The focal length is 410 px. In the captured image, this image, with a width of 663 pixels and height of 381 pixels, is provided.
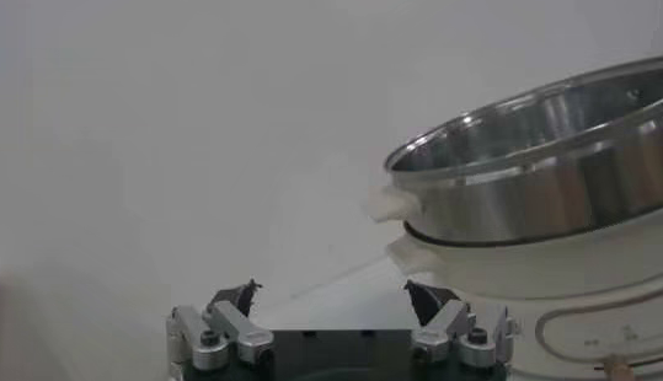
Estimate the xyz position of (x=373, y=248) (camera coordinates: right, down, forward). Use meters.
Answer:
(0.073, 0.104, 0.726)

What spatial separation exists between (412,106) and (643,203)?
447mm

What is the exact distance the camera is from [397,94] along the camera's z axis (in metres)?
0.696

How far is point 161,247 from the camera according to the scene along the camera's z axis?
2.136 feet

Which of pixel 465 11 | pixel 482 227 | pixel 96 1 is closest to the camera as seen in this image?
pixel 482 227

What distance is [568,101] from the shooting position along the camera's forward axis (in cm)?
51.1

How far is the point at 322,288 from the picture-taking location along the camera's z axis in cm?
72.3

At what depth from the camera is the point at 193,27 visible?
61.0cm

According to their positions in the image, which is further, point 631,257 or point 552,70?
point 552,70

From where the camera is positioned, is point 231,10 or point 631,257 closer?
point 631,257

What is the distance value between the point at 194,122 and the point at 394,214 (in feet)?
1.265

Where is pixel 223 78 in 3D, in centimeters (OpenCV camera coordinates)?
(-17.0, -17.5, 62.8)

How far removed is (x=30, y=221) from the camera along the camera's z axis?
0.609 m

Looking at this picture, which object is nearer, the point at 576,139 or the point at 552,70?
the point at 576,139

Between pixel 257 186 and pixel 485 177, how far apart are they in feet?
1.373

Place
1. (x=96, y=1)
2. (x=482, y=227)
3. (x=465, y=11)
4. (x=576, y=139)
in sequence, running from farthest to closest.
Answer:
(x=465, y=11), (x=96, y=1), (x=482, y=227), (x=576, y=139)

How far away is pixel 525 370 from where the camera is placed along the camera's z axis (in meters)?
0.362

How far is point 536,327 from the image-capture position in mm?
340

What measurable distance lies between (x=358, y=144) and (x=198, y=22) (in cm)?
31.4

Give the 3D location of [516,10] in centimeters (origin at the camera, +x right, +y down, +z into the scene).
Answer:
(31.7, -31.0, 72.2)

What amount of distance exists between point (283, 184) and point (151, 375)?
0.407 m

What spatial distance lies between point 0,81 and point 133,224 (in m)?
0.282

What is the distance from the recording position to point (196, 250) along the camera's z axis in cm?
66.2
